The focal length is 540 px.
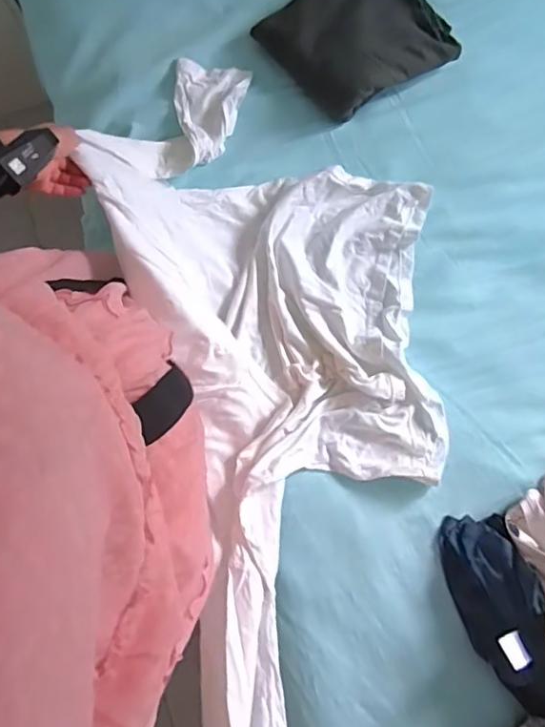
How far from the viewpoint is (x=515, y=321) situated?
0.769 m

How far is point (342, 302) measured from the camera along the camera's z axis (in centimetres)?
73.1

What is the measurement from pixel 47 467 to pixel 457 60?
0.871m

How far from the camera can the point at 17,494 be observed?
6.37 inches

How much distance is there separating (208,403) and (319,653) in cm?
32.3

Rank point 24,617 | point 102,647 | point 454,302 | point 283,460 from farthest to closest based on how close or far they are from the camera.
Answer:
point 454,302 > point 283,460 > point 102,647 > point 24,617

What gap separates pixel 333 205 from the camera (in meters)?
0.760

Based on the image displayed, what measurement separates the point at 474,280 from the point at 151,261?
45.5 cm

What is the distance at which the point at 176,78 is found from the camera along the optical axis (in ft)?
2.432

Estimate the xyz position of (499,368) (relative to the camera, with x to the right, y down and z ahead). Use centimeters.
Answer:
(31.1, -0.3, 76.7)

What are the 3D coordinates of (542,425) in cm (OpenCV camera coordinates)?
(35.8, 7.1, 76.0)

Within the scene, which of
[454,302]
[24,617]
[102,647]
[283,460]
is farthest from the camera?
[454,302]

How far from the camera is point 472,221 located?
77.8cm

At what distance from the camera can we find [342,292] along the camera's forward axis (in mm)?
738

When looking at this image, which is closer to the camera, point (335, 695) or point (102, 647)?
point (102, 647)

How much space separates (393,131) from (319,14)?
207mm

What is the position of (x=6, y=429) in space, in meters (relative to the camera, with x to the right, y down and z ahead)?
(-0.079, 0.017, 0.166)

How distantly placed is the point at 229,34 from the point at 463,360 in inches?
23.74

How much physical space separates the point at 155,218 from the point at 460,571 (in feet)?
1.882

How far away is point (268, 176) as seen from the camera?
0.764 metres

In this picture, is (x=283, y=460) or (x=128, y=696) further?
(x=283, y=460)

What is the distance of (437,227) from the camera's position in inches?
30.39

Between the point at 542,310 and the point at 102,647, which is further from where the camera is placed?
the point at 542,310
